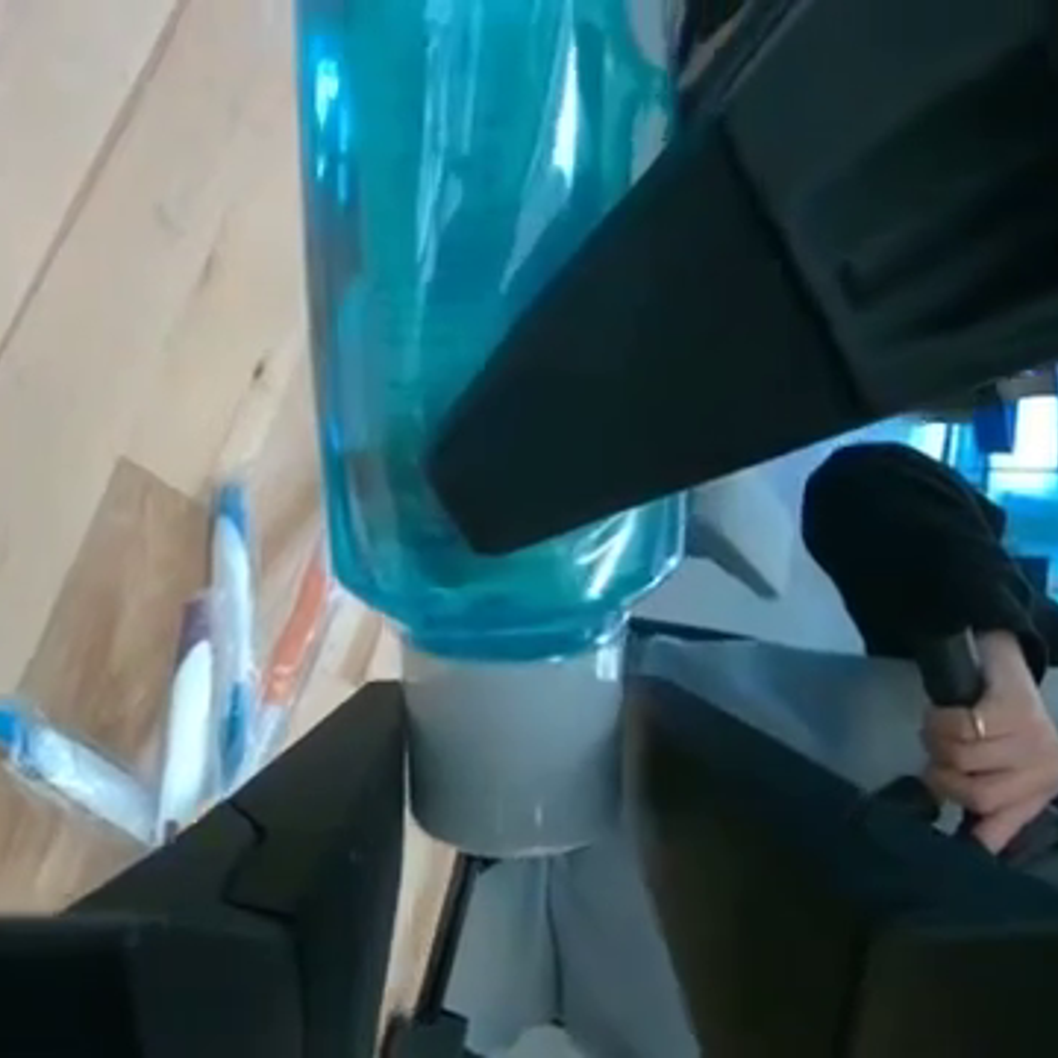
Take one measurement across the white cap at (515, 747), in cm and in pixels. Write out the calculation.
Actual size: about 2.0 cm
Edges: (512, 664), (520, 855)
Size in pixels = sqrt((520 - 512)^2 + (855 - 664)^2) = 191 px
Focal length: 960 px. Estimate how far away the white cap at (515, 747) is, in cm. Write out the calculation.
Depth = focal length * actual size / size in pixels = 960 * 2.0 / 191 = 10.1 cm
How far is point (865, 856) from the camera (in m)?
0.07
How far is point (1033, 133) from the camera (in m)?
0.07
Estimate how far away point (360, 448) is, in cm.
9.3
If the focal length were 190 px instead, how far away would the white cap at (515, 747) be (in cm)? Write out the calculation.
Depth = focal length * actual size / size in pixels = 190 * 2.0 / 191 = 2.0 cm
